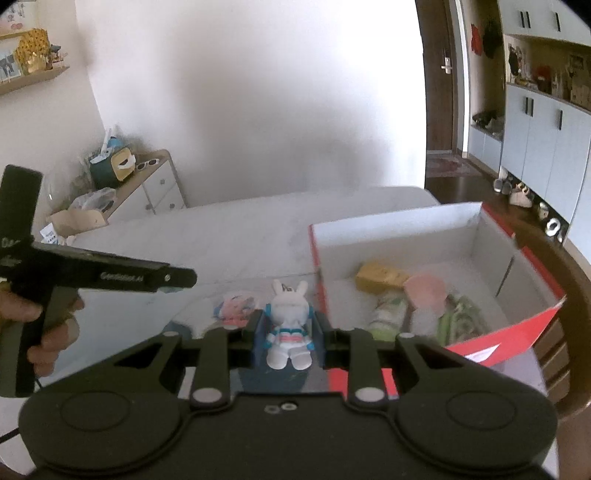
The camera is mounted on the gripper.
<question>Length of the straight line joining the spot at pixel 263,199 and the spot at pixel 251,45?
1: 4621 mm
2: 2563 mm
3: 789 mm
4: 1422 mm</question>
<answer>3</answer>
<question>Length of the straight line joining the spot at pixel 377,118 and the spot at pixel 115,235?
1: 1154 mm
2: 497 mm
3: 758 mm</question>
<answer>1</answer>
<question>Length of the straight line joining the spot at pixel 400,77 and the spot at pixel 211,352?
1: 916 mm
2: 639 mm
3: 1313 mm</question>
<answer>3</answer>
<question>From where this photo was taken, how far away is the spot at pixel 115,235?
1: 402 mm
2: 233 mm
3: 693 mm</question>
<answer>3</answer>
